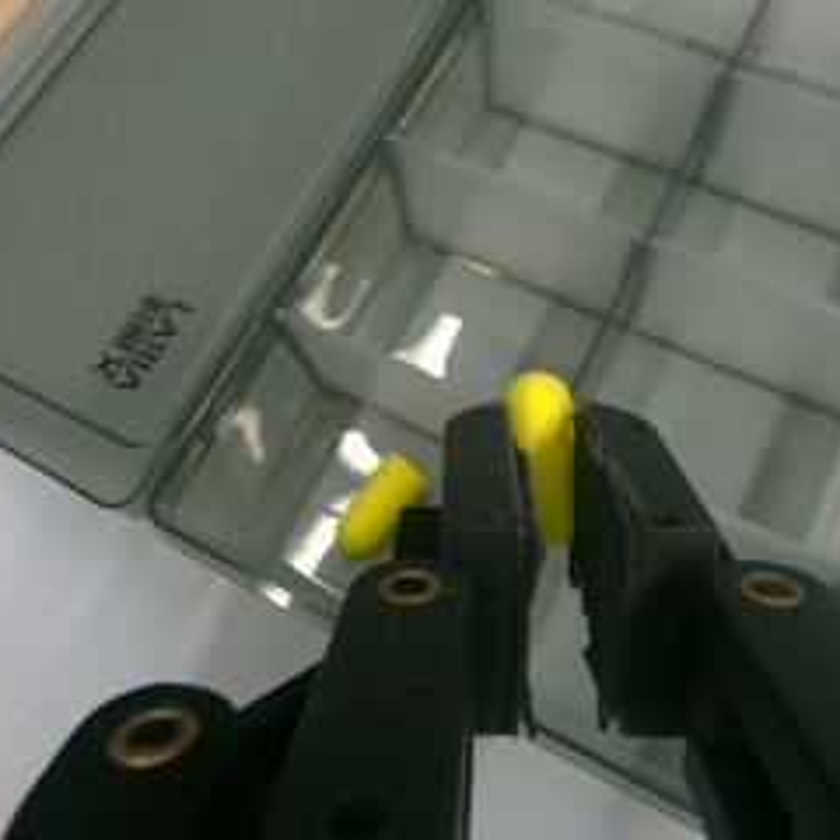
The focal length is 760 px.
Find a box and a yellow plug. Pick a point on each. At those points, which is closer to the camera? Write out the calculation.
Box: pixel (789, 229), depth ≈ 20.4 cm
Yellow plug: pixel (540, 442), depth ≈ 9.1 cm
Comparison: 9.1 < 20.4
Closer: yellow plug
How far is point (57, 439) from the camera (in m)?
0.184
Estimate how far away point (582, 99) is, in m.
0.202
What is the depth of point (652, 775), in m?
0.131
